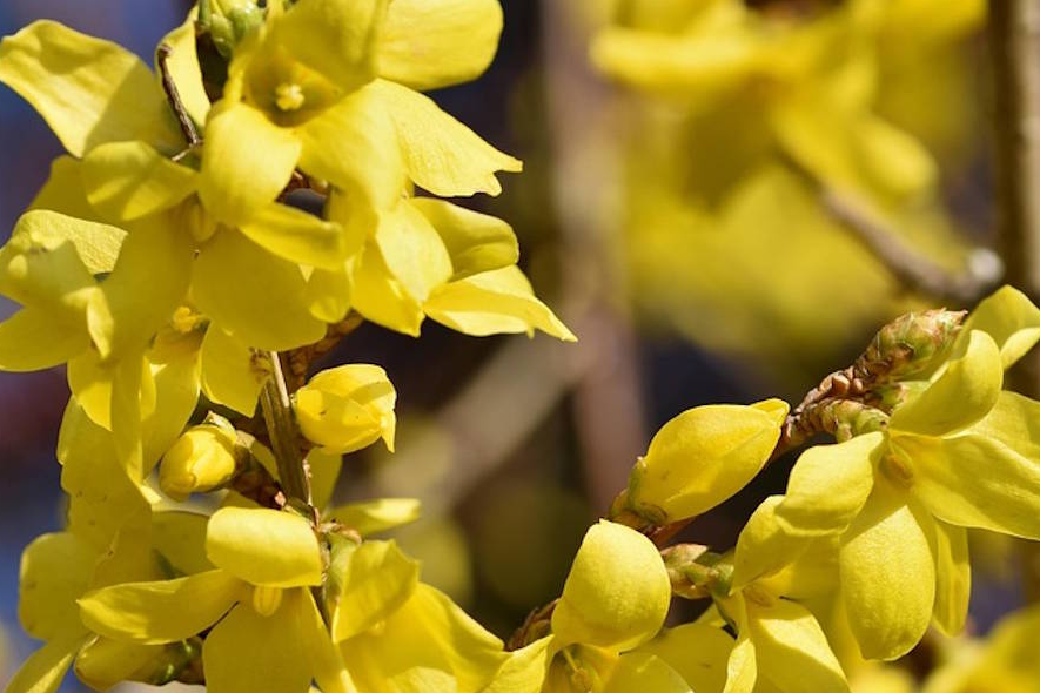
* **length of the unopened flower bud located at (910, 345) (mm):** 11
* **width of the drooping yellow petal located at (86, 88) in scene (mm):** 9
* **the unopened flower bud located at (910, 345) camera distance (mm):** 200
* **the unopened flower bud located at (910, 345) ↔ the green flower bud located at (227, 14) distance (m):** 0.066
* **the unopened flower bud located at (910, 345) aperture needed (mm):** 5
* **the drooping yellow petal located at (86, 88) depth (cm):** 19.0
